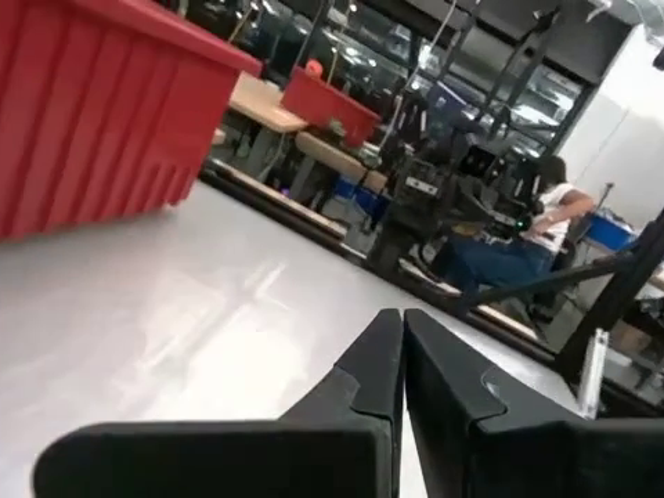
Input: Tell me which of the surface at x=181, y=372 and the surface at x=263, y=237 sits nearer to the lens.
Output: Out of the surface at x=181, y=372 and the surface at x=263, y=237, closest to the camera is the surface at x=181, y=372.
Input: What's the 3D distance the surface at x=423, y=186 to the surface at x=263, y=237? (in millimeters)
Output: The distance separating the surface at x=423, y=186 and the surface at x=263, y=237 is roughly 277 millimetres.
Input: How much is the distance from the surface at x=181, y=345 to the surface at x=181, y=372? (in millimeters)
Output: The vector from the surface at x=181, y=345 to the surface at x=181, y=372 has a length of 37 millimetres.
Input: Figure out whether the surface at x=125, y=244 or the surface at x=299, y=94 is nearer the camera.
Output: Of the surface at x=299, y=94 and the surface at x=125, y=244, the camera is closer to the surface at x=125, y=244.
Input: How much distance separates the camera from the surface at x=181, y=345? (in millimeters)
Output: In this image, the depth of the surface at x=181, y=345 is roughly 398 millimetres.
